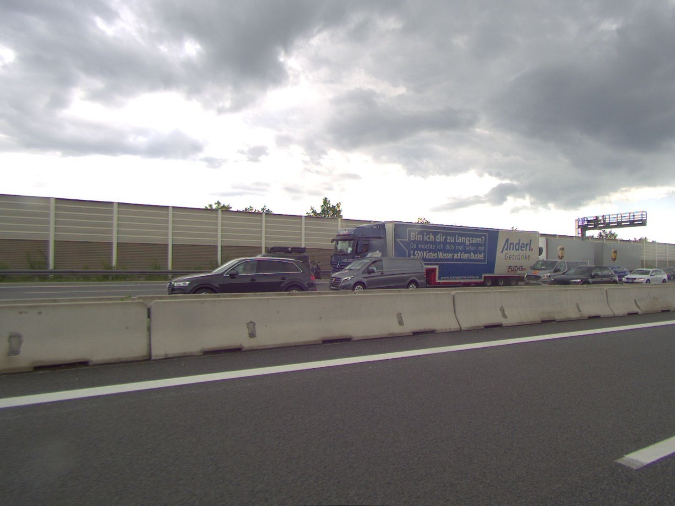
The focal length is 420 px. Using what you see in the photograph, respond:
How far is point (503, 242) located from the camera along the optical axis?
96.8 ft

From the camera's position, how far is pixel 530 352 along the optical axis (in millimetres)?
6594

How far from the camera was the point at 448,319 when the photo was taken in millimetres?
8733

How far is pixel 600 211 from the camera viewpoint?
56.4 m

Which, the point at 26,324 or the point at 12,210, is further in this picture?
the point at 12,210

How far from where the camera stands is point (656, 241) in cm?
7411

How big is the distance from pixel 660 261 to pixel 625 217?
30.8 meters

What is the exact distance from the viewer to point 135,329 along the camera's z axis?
5962 mm

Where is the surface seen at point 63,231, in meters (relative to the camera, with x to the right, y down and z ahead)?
(-20.33, -1.51, 31.37)

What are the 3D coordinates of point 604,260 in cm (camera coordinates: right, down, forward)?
(2809, 75, 4302)

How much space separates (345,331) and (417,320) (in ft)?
5.68

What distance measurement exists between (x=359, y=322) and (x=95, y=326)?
4201 millimetres

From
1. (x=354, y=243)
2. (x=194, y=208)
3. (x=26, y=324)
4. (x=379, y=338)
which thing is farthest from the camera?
(x=194, y=208)

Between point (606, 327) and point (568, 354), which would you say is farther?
point (606, 327)

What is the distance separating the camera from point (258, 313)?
6873mm

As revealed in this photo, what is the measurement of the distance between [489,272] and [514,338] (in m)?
22.5

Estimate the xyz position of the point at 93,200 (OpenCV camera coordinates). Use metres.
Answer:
(-18.67, -3.85, 32.32)

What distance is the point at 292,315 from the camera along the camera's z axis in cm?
713

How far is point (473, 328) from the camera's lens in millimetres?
8712

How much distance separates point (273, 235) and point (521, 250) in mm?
21554

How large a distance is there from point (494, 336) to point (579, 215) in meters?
59.5

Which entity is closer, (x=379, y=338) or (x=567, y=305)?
(x=379, y=338)

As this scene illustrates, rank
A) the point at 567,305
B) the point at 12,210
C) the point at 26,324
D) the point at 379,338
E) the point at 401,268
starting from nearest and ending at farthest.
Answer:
the point at 26,324 → the point at 379,338 → the point at 567,305 → the point at 401,268 → the point at 12,210
